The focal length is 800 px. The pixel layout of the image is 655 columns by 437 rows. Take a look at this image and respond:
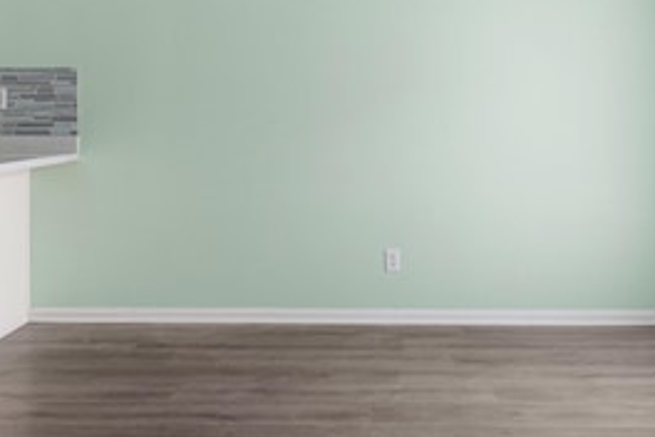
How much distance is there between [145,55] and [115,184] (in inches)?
26.8

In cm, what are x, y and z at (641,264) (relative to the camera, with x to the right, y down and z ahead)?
(163, 23, 410)

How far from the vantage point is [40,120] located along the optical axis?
415 centimetres

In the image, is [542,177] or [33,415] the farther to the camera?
[542,177]

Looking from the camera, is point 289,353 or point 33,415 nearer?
point 33,415

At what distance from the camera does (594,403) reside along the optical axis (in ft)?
10.0

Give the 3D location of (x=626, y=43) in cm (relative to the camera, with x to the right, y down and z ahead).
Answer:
(154, -90, 394)

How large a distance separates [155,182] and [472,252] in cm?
167

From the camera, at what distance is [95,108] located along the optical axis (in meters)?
4.14

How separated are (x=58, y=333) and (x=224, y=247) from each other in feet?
2.91

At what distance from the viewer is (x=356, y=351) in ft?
12.3

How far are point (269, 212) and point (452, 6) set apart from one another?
1414 millimetres

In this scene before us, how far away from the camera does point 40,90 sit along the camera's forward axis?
413cm

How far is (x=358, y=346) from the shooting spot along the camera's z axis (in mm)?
3813

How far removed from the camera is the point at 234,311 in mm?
4247

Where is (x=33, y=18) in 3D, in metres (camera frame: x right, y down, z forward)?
(-1.50, -1.04, 4.11)

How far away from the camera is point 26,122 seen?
13.6 ft

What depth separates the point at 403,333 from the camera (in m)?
4.01

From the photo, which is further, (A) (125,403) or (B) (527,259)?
(B) (527,259)

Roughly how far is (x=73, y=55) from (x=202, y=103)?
27.8 inches

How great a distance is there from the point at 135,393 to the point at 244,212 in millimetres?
1212
